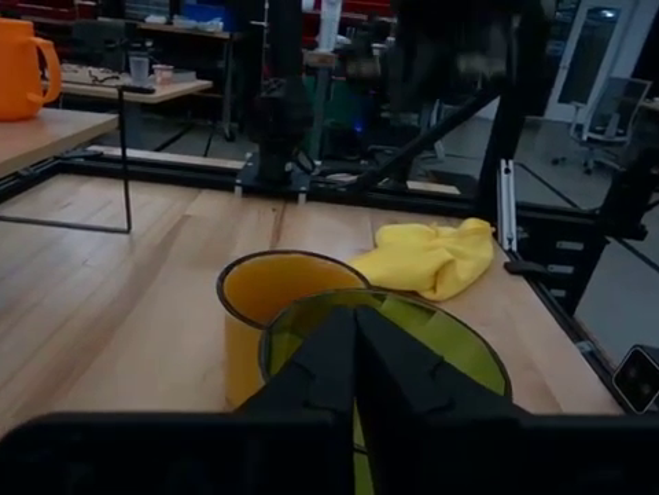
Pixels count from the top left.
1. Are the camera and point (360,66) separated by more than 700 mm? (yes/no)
No.
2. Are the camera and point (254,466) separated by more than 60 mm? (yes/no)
No.
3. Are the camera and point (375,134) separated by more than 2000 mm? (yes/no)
Yes.
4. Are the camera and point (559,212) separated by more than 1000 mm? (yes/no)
No.
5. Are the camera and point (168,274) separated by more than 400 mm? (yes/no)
Yes.
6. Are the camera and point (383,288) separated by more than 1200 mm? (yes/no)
No.
